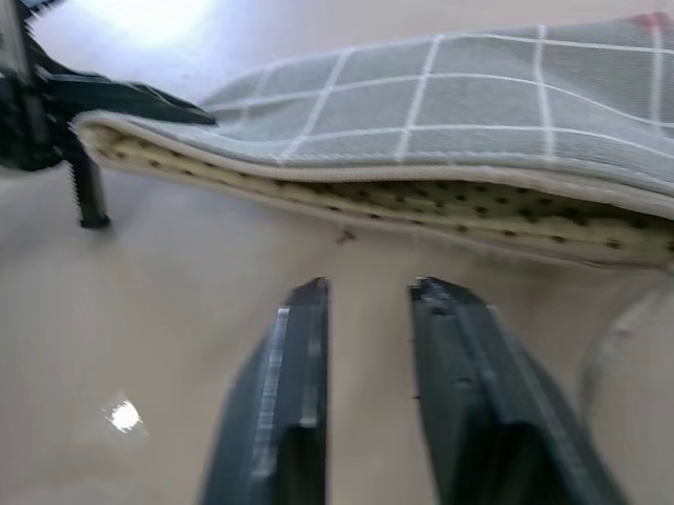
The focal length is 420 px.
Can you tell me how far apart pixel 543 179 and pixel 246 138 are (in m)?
0.11

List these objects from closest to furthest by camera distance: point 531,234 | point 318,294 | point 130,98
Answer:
point 318,294 < point 531,234 < point 130,98

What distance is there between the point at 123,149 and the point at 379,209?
0.10 metres

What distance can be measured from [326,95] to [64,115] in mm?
119

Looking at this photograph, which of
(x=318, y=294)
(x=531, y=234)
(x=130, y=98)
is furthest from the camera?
(x=130, y=98)

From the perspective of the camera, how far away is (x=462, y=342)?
6.9 centimetres

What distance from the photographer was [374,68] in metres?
0.16

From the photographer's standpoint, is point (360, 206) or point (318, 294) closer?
point (318, 294)

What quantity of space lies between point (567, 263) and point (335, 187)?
0.263 feet

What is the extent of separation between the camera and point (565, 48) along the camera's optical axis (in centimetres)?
15.1

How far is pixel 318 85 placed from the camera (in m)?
0.17

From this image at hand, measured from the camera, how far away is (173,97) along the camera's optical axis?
0.19 metres

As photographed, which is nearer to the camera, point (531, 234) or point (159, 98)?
point (531, 234)

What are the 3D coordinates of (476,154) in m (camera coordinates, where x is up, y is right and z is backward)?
(0.027, 0.040, -0.113)

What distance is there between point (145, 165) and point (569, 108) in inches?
5.79

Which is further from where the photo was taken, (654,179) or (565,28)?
(565,28)

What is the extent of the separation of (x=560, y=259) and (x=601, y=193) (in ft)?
0.11

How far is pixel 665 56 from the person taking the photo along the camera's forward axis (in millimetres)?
145

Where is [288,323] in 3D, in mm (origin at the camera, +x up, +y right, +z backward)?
(-13, -8, -75)

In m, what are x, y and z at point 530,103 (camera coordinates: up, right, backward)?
(0.046, 0.061, -0.126)

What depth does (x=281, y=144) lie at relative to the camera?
149 mm

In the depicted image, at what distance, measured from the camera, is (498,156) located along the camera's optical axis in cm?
11.0

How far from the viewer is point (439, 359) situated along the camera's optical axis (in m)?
0.07
